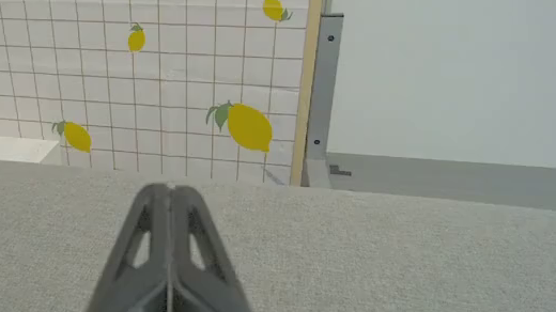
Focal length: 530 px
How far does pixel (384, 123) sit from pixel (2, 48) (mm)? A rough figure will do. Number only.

776

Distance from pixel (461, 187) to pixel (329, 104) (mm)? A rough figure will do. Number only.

330

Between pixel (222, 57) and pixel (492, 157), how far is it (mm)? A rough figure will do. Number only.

606

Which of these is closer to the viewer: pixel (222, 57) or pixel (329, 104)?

pixel (222, 57)

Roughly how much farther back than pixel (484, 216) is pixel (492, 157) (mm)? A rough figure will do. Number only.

725

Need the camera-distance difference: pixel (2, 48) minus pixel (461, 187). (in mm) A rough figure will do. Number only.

-298

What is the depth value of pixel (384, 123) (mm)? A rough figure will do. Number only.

1153

